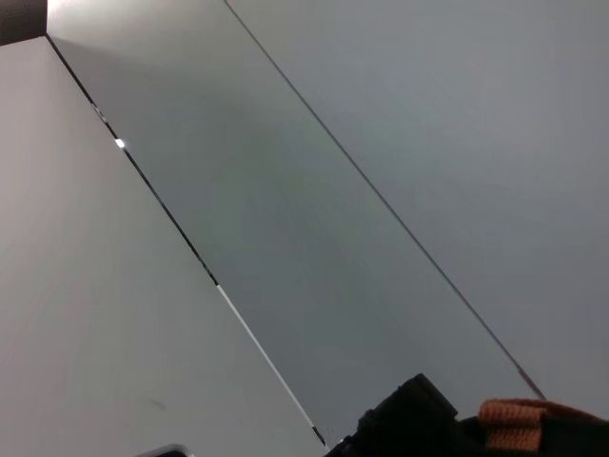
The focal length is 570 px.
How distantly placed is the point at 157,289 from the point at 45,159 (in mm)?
274

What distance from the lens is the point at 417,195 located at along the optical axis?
53.0 centimetres

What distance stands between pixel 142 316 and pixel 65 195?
8.86 inches

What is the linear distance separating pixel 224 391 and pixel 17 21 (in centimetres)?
233.5

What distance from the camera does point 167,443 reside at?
765 millimetres

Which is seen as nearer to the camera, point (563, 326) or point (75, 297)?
point (563, 326)

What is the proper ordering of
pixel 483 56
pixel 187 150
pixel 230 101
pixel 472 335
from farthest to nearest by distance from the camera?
pixel 187 150, pixel 230 101, pixel 472 335, pixel 483 56

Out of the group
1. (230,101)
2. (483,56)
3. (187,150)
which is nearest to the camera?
(483,56)

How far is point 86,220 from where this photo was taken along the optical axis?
0.872 m

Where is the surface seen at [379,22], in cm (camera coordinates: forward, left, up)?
(48.6, -5.7, 17.4)

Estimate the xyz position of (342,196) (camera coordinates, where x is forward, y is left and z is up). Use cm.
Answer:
(60.4, -3.3, 3.5)

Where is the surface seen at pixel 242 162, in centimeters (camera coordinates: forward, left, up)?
(71.1, 8.5, 8.3)

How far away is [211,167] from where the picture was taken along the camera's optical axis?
2.515ft

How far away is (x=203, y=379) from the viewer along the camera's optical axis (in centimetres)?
81.7

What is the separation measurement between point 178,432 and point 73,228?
33.5cm

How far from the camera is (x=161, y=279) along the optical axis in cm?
86.3

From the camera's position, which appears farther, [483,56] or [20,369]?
[20,369]

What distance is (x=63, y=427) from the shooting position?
2.402 feet

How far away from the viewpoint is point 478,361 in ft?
1.812

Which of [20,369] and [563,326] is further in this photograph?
[20,369]

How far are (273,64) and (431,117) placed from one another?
195 mm

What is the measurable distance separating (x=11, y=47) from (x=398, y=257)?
0.795m

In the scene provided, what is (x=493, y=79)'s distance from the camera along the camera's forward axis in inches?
17.19
